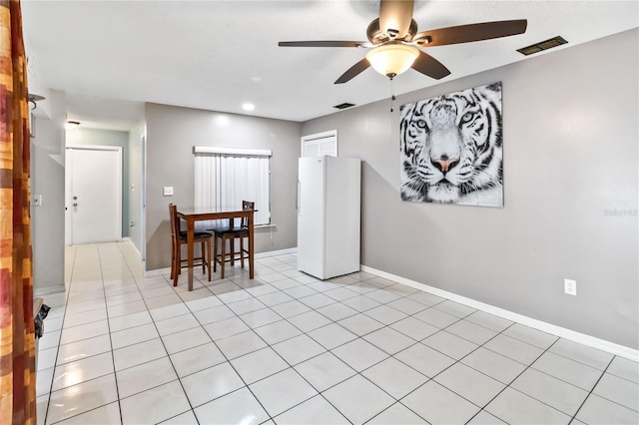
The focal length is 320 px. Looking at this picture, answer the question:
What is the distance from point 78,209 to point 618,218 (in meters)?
7.92

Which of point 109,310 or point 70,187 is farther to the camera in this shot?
point 70,187

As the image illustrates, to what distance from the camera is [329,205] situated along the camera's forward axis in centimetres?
418

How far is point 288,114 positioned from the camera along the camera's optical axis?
5.05m

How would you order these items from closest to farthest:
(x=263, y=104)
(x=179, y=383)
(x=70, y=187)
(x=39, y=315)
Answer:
(x=39, y=315), (x=179, y=383), (x=263, y=104), (x=70, y=187)

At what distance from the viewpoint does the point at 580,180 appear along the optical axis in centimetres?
258

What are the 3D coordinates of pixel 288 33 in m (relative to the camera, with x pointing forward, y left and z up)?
(2.34, 0.23, 1.29)

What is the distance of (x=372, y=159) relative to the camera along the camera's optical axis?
4379 millimetres

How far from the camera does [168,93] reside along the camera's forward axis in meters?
3.84

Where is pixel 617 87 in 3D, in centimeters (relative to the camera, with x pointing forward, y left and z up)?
(239, -220, 93)

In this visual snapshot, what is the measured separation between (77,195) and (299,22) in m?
6.19

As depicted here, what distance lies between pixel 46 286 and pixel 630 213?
5.57 m

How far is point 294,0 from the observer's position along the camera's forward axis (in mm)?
1929

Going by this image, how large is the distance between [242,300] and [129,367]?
1351 millimetres

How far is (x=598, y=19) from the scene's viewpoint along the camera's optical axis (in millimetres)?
2148

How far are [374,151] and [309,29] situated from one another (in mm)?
2274

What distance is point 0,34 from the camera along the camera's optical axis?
738mm

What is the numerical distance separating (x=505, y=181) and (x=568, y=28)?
4.11 feet

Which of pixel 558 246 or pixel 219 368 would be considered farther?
pixel 558 246

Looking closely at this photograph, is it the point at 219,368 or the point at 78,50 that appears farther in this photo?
the point at 78,50

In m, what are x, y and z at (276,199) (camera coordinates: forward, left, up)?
(5.50, 0.74, 0.23)

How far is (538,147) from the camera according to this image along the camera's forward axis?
9.20 ft

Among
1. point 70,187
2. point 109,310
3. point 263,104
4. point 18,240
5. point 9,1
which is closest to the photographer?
point 9,1
